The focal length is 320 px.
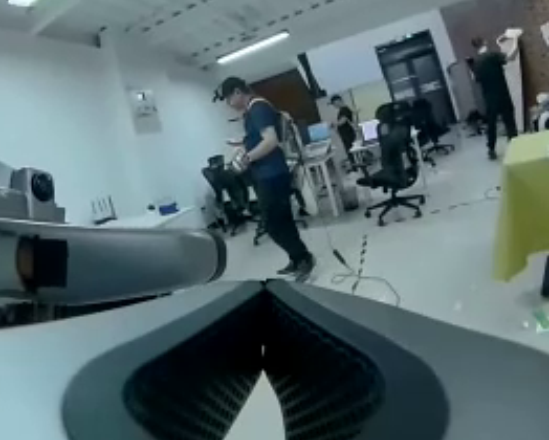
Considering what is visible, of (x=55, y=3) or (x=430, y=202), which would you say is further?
(x=430, y=202)

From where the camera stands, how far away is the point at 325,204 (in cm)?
449.0

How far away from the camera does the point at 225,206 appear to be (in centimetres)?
442.3

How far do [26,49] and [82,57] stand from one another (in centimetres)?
69.6

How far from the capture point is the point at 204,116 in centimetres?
472.9

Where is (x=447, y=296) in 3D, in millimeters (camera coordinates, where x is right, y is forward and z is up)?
(1001, 1795, -487)

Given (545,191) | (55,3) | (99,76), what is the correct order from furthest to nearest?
1. (99,76)
2. (55,3)
3. (545,191)

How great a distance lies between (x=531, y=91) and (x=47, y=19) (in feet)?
24.274

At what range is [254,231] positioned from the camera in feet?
14.189

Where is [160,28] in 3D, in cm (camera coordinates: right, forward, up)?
(-148.7, 337.1, 236.8)

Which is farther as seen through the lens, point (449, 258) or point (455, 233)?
point (455, 233)

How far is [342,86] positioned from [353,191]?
2114 millimetres

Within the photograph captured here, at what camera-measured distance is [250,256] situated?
135.95 inches

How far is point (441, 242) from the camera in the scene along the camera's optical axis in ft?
7.962

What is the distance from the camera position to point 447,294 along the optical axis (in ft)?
5.942

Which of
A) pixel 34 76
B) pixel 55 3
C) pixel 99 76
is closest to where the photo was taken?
pixel 55 3

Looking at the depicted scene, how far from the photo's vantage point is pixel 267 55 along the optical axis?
4717 millimetres

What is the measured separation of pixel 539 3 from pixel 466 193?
3489 millimetres

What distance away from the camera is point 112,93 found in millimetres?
3207

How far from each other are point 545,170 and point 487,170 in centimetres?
297.9

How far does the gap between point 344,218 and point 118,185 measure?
2590mm

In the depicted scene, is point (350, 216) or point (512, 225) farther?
point (350, 216)

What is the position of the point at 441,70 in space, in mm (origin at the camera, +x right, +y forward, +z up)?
(3033, 4826, 2519)
